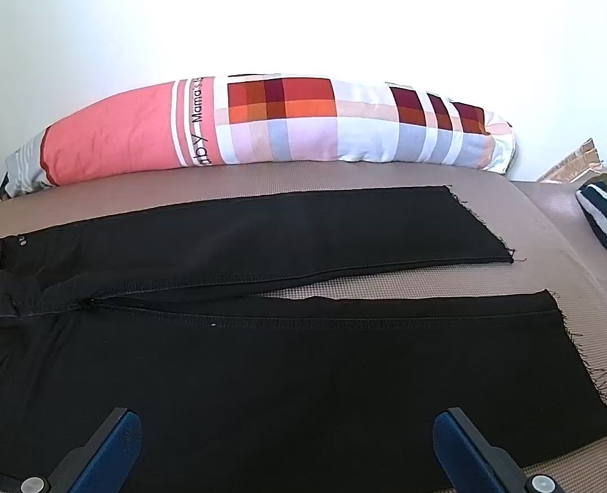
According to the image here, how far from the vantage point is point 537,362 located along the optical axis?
0.27 m

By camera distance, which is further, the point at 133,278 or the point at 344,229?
the point at 344,229

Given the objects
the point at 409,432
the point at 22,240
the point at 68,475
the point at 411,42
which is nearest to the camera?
the point at 68,475

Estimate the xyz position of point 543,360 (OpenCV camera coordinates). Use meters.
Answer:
(0.238, 0.098, 0.266)

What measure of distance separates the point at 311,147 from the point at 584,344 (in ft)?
1.62

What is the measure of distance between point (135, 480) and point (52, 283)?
0.27 meters

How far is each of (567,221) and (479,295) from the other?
1.357 ft

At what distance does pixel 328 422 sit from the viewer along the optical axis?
224 millimetres

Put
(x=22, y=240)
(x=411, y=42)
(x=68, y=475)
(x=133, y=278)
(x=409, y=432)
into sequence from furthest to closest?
(x=411, y=42) > (x=22, y=240) > (x=133, y=278) > (x=409, y=432) > (x=68, y=475)

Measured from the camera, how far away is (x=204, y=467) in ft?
0.63

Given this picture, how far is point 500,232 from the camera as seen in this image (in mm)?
455

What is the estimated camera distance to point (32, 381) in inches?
9.24

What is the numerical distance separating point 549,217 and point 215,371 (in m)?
0.64

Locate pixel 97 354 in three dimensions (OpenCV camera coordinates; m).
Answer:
(-0.190, 0.092, 0.267)

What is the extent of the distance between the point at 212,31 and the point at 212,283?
19.22 inches

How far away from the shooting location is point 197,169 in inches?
23.04

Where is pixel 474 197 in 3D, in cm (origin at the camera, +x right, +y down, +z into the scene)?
(28.8, -9.2, 53.6)

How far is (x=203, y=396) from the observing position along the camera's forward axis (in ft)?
0.79

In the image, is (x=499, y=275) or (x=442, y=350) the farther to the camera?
(x=499, y=275)

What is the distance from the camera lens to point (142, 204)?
486mm

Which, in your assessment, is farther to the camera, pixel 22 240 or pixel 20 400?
pixel 22 240

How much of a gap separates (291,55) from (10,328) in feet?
2.00

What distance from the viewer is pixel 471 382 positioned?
0.25m
